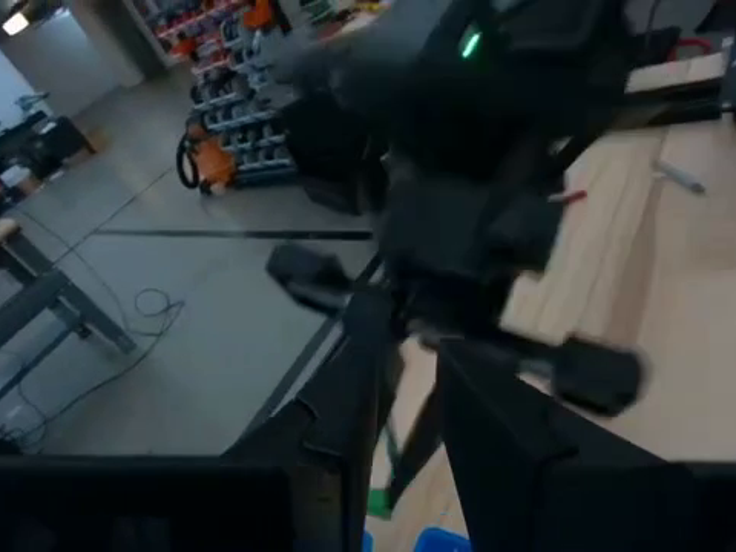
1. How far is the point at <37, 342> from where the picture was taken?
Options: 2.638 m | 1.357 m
2.638 m
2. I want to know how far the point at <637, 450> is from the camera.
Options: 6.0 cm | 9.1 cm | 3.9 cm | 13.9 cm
6.0 cm
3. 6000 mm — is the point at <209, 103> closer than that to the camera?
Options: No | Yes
Yes
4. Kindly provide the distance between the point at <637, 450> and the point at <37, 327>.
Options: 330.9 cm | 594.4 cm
330.9 cm
